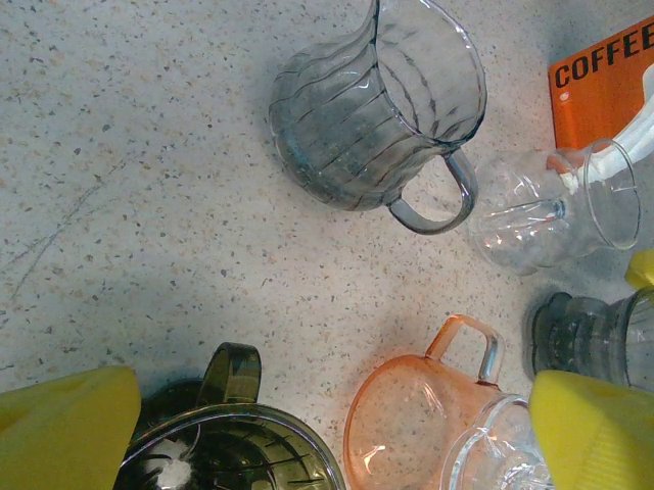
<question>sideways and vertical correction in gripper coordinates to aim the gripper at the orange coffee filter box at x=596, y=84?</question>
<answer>right by 25.0 centimetres, up by 3.9 centimetres</answer>
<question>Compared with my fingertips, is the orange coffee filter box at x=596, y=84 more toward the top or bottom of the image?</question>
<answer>top</answer>
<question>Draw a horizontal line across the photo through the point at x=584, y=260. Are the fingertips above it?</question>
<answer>no</answer>
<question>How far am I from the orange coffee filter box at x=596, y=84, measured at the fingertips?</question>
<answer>about 42.5 centimetres</answer>
